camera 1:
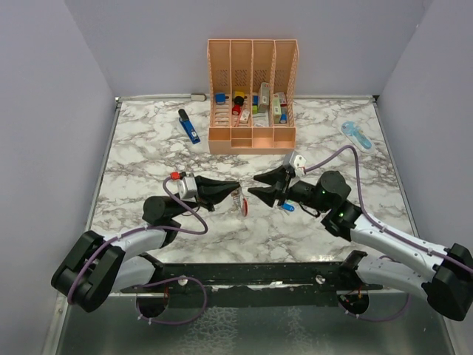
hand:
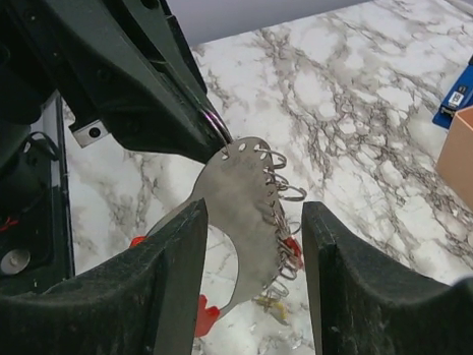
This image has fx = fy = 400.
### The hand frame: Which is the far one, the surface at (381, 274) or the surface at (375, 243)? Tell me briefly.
It's the surface at (375, 243).

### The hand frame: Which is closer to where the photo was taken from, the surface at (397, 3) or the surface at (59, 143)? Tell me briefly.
The surface at (59, 143) is closest.

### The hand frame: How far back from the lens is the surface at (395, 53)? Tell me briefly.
Roughly 61.9 centimetres.

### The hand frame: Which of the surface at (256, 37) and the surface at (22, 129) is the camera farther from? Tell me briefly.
The surface at (256, 37).

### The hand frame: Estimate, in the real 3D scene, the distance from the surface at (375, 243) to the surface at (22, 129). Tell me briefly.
approx 38.1 centimetres

